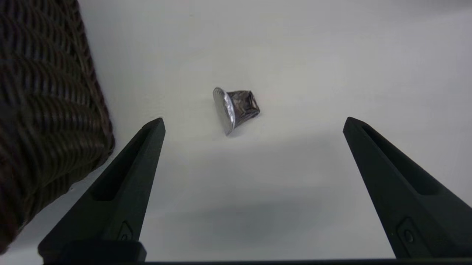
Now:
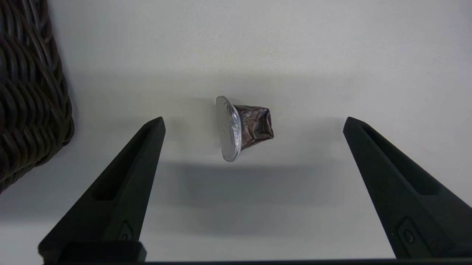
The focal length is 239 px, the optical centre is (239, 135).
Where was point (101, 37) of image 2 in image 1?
[128, 73]
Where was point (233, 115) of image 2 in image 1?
[225, 97]
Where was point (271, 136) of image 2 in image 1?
[258, 110]
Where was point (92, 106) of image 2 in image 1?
[126, 124]
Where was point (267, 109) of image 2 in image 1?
[249, 91]
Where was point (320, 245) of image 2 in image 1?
[326, 200]
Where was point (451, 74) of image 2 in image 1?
[381, 38]
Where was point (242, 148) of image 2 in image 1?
[237, 123]
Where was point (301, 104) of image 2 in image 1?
[277, 86]
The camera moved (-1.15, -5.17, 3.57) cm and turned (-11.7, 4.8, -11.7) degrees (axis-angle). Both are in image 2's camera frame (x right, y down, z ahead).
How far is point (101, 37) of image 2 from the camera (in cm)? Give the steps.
In image 1: (128, 73)
Lens distortion: small
Without the rotation = (128, 73) rotated by (11.7, -4.8, 11.7) degrees = (114, -14)
Shift in y = -14 − 37 = -51 px
Pixels from centre = -14 − 135 = -149 px
Depth = (focal length × move down − pixels from centre × move ahead) ÷ shift = (239 × (-5.17) − (-149) × 3.57) ÷ (-51) = (-1235.63 − (-531.93)) ÷ (-51) = -703.7 ÷ (-51) = 13.8 cm
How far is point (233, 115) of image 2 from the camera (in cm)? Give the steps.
In image 1: (225, 97)
Lens distortion: small
Without the rotation = (225, 97) rotated by (11.7, -4.8, 11.7) degrees = (217, 40)
Shift in y = 40 − 115 = -75 px
Pixels from centre = 40 − 135 = -95 px
Depth = (focal length × move down − pixels from centre × move ahead) ÷ shift = (239 × (-5.17) − (-95) × 3.57) ÷ (-75) = (-1235.63 − (-339.15)) ÷ (-75) = -896.48 ÷ (-75) = 12.0 cm
